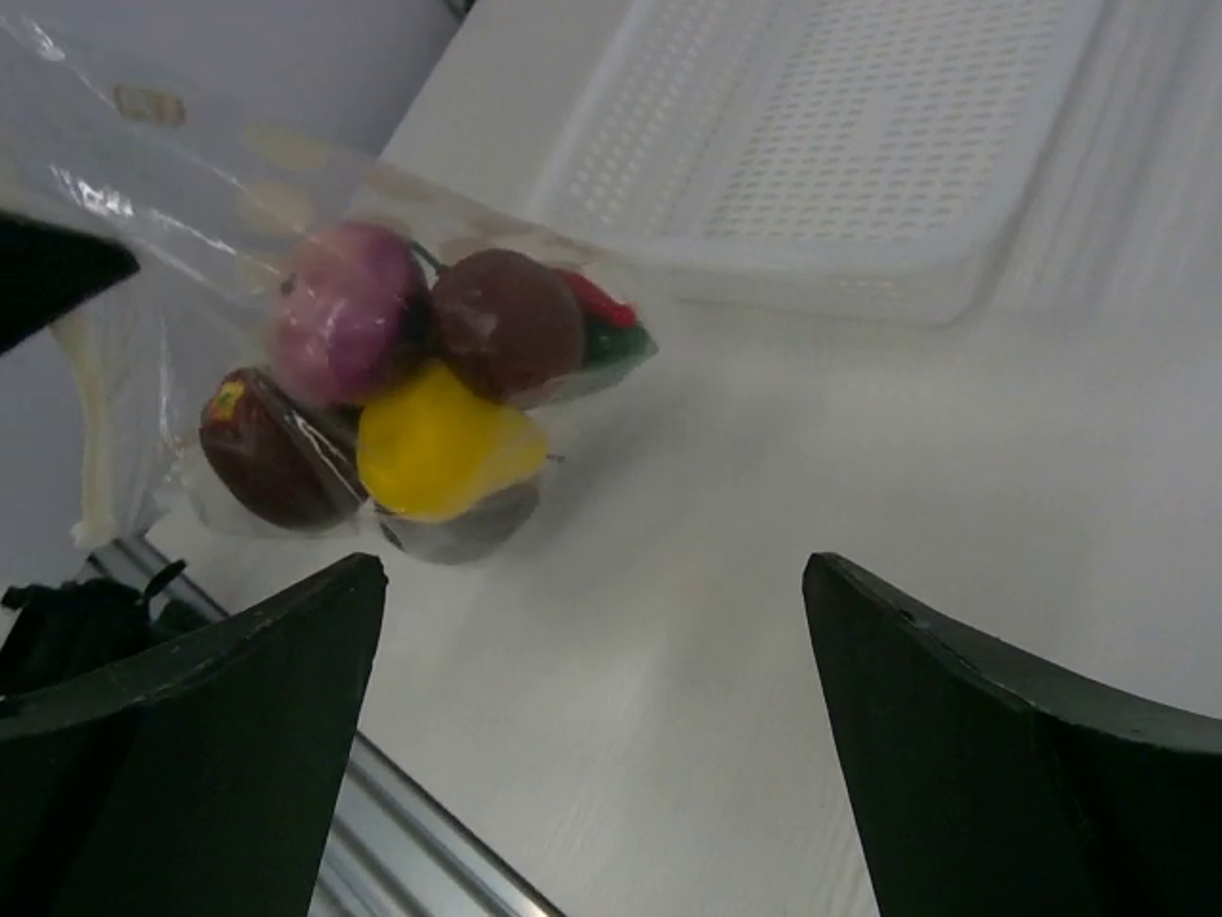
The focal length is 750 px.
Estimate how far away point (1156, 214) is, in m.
0.338
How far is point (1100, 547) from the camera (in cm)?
29.6
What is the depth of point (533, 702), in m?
0.409
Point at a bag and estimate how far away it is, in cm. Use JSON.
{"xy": [340, 344], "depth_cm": 27.5}
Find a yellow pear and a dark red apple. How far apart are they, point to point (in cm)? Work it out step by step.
Yellow pear: at (440, 447), depth ≈ 28.9 cm
Dark red apple: at (281, 459), depth ≈ 29.0 cm
Difference in the image plane ≈ 6.3 cm
Depth difference = 29.0 − 28.9 = 0.1 cm
Straight-line distance = √(difference in the image plane² + depth difference²) = √(6.3² + 0.1²) = 6.3 cm
